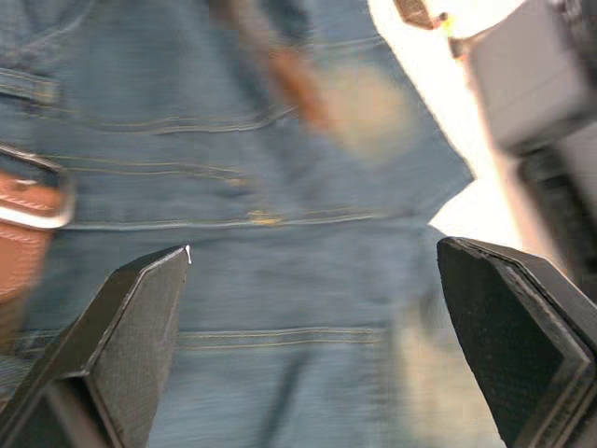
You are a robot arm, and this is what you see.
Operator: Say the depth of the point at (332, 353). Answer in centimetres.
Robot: Somewhere near 24.7 centimetres.
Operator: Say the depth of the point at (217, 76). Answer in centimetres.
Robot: Somewhere near 29.2 centimetres.
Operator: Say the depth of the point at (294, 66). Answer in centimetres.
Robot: Somewhere near 34.6 centimetres.
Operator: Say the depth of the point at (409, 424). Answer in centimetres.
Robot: Somewhere near 25.8 centimetres.
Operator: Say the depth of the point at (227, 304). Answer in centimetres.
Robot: Somewhere near 22.6 centimetres.
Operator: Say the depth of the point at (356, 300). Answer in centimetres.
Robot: Somewhere near 26.8 centimetres.
